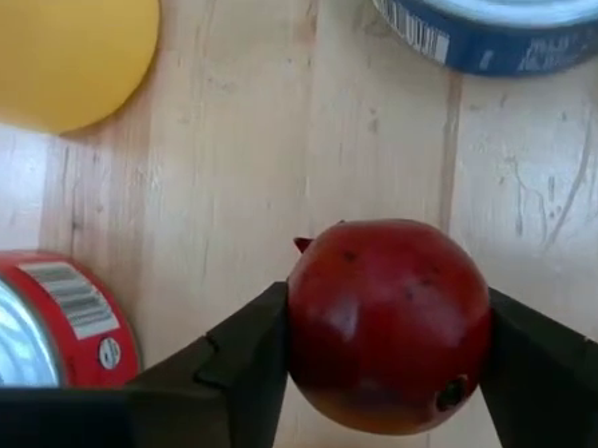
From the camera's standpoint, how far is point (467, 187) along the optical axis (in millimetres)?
118

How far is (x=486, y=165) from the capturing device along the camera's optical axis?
11.6cm

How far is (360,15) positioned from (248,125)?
0.153ft

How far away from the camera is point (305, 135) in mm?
131

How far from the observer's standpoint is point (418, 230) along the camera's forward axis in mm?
89

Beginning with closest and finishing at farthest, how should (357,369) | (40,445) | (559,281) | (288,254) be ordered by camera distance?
1. (40,445)
2. (357,369)
3. (559,281)
4. (288,254)

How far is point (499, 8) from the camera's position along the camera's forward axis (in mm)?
89

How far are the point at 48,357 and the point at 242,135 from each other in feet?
0.262

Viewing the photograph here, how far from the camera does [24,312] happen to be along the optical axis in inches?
4.72

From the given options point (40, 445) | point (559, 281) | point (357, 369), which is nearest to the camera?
point (40, 445)

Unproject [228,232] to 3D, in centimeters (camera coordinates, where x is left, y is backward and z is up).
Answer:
(2.2, -13.7, -0.3)

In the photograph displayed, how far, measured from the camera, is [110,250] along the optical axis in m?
0.148

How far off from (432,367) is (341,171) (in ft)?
0.220

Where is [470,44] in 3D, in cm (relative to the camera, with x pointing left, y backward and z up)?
(-4.1, -10.0, 4.3)

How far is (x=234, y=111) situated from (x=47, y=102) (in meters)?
0.051

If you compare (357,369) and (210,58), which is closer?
(357,369)

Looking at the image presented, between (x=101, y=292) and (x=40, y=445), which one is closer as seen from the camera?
(x=40, y=445)

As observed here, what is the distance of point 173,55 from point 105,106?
27 millimetres

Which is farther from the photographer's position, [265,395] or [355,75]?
[355,75]

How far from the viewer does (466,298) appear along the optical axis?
0.080 meters

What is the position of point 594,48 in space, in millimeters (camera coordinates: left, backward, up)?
(-72, -100, 43)

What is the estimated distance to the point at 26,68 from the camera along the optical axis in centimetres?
11.3

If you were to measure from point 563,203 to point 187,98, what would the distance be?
11.6 cm
